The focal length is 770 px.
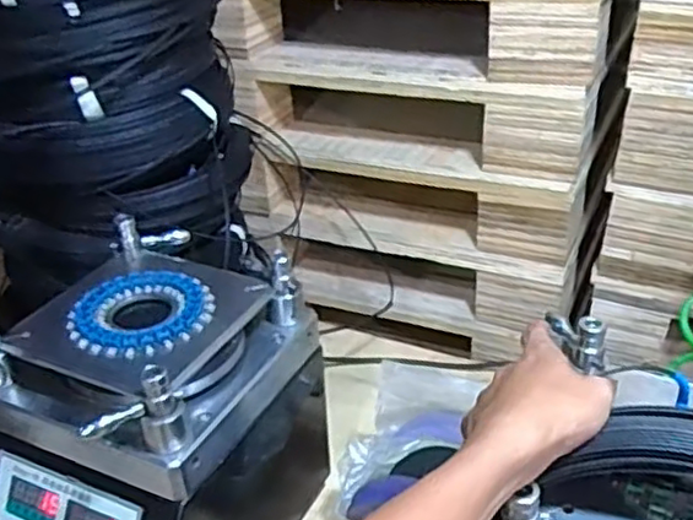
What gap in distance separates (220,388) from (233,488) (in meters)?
0.164

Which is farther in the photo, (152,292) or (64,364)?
(152,292)

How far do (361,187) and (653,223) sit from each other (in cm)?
41.2

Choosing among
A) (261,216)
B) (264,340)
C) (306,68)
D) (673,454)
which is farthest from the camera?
(261,216)

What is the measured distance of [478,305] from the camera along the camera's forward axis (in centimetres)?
111.5

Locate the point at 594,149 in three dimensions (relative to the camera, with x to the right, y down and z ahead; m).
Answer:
(0.335, -0.148, 1.057)

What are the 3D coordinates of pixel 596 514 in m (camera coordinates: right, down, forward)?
(0.145, 0.148, 0.439)

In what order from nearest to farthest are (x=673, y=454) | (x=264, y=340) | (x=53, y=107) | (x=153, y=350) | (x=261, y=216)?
(x=673, y=454) → (x=153, y=350) → (x=264, y=340) → (x=53, y=107) → (x=261, y=216)

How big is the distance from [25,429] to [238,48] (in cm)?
63.2

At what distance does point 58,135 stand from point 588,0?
599mm

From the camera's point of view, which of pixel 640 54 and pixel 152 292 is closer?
pixel 152 292

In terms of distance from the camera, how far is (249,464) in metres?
0.744

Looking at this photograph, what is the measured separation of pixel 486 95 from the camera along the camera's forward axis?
96.5cm

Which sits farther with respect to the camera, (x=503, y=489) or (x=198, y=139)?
(x=198, y=139)

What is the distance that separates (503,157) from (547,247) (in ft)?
0.448

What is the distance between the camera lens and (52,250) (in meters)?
0.872

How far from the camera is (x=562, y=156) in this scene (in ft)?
3.147

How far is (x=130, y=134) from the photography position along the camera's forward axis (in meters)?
0.893

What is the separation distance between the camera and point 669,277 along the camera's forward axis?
3.057 ft

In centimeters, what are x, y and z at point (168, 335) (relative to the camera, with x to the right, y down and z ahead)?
(-14.2, 6.1, 61.3)

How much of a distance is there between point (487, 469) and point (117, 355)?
0.341 m

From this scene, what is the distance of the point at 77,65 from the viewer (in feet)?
2.759

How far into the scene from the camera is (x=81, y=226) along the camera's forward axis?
87.2 centimetres
